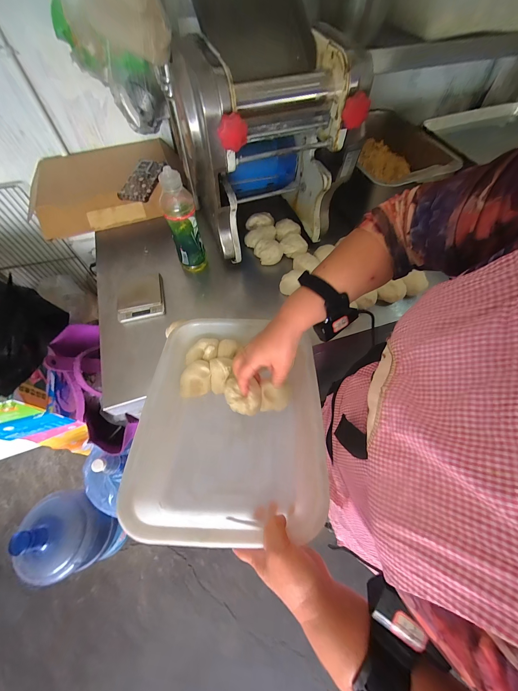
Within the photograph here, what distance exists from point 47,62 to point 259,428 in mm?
988

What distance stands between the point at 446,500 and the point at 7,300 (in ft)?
3.164

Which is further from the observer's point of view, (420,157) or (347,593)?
(420,157)

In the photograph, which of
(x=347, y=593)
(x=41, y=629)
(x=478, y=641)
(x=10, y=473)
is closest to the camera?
(x=478, y=641)

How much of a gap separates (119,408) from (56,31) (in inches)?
32.48

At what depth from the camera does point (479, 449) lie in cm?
17.1

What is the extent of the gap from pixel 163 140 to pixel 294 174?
19.19 inches

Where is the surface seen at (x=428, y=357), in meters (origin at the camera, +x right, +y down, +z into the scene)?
(0.147, 0.010, 0.222)

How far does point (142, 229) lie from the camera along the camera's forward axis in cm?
74.2

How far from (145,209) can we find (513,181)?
2.452 ft

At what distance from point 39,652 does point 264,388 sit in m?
1.383

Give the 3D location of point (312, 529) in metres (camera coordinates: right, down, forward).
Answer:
(0.063, 0.217, 0.303)

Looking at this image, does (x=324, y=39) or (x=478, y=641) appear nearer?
(x=478, y=641)

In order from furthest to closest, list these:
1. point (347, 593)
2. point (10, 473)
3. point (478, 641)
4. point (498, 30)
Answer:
point (10, 473) → point (498, 30) → point (347, 593) → point (478, 641)

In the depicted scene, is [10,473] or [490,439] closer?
[490,439]

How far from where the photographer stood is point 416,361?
0.233 m

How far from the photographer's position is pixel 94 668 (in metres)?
0.911

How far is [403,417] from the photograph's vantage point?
216 millimetres

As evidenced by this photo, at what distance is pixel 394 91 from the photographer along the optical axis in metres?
0.830

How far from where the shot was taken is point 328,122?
0.480m

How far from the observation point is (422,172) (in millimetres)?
594

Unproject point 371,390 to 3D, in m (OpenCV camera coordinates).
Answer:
(0.114, 0.045, 0.258)

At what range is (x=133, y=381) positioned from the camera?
54.6 cm
